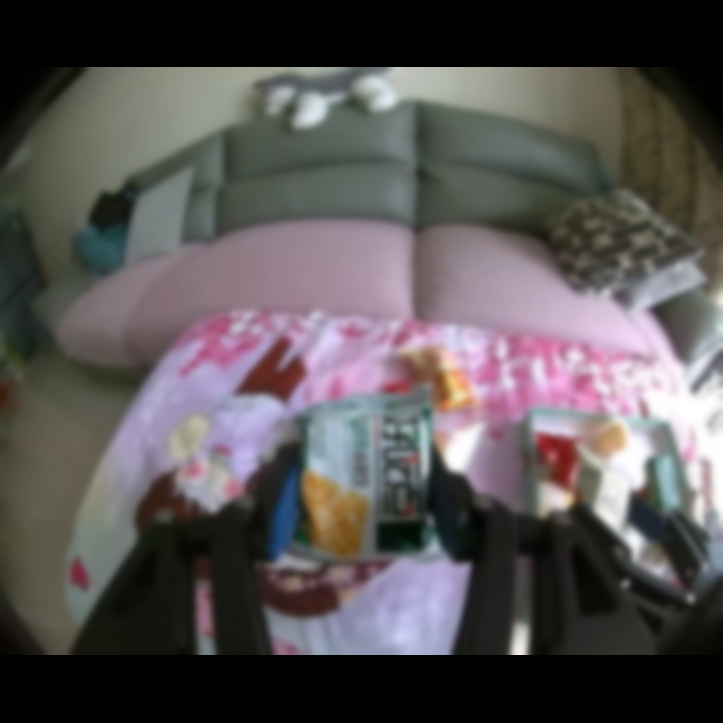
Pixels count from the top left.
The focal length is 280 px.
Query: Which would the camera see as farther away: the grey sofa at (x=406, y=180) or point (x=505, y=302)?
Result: I think the grey sofa at (x=406, y=180).
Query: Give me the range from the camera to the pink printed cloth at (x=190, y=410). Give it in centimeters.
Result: The pink printed cloth at (x=190, y=410) sits about 29.8 cm away.
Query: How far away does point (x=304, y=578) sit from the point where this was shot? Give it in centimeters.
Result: Estimated at 19.1 cm.
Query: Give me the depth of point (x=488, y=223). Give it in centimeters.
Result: 72.3 cm.
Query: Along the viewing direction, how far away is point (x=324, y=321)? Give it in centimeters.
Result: Looks like 41.1 cm.
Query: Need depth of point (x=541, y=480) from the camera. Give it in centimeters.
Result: Its depth is about 22.9 cm.
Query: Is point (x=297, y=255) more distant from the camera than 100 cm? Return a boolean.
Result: False
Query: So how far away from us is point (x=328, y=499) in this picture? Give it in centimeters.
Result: Somewhere near 9.0 cm.
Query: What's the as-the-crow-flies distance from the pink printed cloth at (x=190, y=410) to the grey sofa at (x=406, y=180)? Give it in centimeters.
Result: Estimated: 89.9 cm.
